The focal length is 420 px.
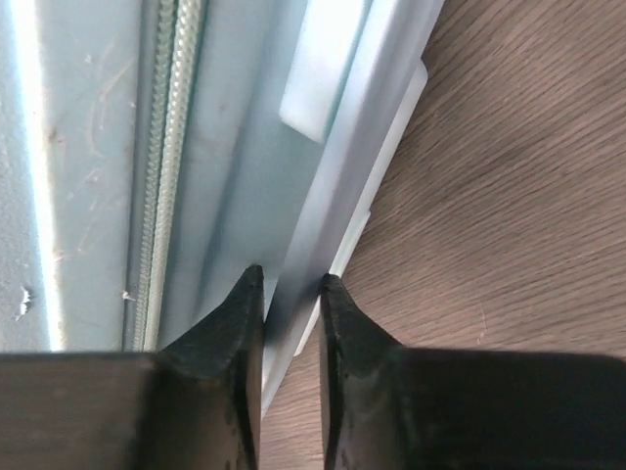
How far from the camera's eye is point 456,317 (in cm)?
19.2

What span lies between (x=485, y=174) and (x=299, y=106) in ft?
0.29

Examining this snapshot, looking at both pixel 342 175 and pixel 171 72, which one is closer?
pixel 171 72

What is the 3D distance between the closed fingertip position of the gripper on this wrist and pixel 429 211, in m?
0.07

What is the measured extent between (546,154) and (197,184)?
12.1cm

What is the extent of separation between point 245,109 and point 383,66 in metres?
0.04

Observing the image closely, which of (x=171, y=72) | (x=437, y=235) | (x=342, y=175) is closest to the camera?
(x=171, y=72)

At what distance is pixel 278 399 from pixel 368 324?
0.745 ft

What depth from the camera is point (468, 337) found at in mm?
191

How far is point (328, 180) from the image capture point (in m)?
0.12

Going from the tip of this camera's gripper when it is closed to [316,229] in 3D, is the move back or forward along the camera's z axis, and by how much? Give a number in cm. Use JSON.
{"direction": "back", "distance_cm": 2.8}

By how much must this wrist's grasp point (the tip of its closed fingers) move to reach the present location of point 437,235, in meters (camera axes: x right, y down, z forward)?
(0.061, -0.017, 0.038)

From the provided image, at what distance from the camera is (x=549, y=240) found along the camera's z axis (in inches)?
6.26

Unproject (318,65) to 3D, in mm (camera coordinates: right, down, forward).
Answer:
(1, -43, 107)

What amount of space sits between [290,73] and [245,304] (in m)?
0.06

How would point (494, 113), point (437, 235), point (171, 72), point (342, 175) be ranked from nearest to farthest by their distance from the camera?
point (171, 72) < point (342, 175) < point (494, 113) < point (437, 235)

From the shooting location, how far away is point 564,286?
160mm

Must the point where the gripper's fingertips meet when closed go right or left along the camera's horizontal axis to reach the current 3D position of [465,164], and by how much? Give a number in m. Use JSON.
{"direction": "right", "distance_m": 0.068}

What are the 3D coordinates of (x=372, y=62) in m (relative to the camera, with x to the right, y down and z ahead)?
(0.014, -0.041, 0.100)

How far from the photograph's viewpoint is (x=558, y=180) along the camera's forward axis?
152 mm

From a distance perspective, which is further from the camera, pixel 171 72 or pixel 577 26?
pixel 577 26

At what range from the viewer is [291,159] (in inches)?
5.09

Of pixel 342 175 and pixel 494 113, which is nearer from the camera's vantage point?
pixel 342 175

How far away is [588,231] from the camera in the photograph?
0.15 meters

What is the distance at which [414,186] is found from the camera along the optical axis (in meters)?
0.19

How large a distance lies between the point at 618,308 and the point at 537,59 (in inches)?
3.62

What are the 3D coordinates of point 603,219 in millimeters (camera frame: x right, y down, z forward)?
(100, -5, 146)
